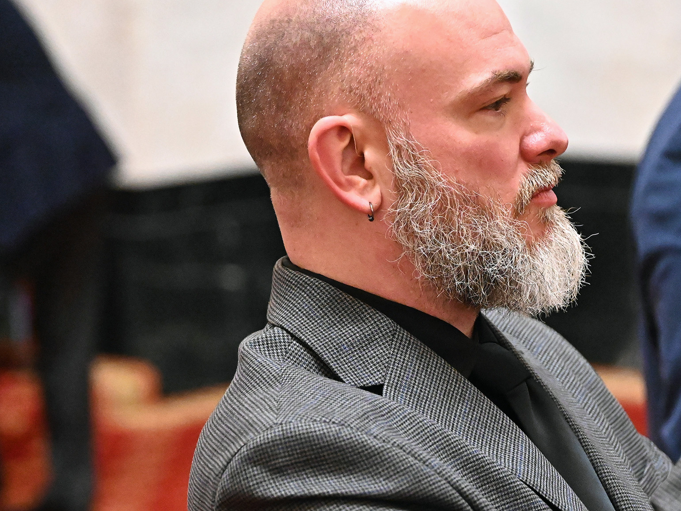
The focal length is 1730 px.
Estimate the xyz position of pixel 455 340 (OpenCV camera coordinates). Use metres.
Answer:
(0.10, 0.07, 1.49)

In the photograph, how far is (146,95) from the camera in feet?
23.9

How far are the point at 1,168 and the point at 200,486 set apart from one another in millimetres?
4213

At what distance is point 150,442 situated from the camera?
259 inches

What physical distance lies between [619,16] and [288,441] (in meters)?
5.80

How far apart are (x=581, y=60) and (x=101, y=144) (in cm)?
226

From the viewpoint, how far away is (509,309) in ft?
4.80

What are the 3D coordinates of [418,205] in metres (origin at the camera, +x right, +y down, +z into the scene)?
(0.06, -0.04, 1.42)

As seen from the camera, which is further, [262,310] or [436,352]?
[262,310]

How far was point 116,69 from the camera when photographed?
7.36 meters

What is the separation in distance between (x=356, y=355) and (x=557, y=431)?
24cm

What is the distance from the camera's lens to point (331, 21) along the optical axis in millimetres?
1447

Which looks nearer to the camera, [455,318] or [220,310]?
[455,318]

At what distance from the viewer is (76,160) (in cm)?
553

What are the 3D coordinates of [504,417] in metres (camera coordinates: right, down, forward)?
(0.14, 0.14, 1.46)

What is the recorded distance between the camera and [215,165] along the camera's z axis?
738 centimetres

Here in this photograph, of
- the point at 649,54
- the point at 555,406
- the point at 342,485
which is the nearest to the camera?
the point at 342,485

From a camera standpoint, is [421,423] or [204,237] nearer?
[421,423]

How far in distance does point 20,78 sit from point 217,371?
85.6 inches

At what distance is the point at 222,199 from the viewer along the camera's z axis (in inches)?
290

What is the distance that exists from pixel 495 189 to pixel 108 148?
169 inches

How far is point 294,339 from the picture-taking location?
1.46 meters

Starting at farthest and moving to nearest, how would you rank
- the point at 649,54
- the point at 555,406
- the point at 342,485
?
the point at 649,54 > the point at 555,406 > the point at 342,485
